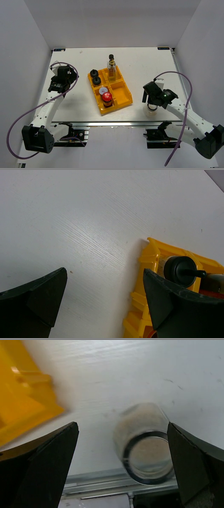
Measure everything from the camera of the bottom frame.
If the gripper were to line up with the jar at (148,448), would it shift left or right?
Right.

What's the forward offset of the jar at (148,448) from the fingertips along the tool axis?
0.006 m.

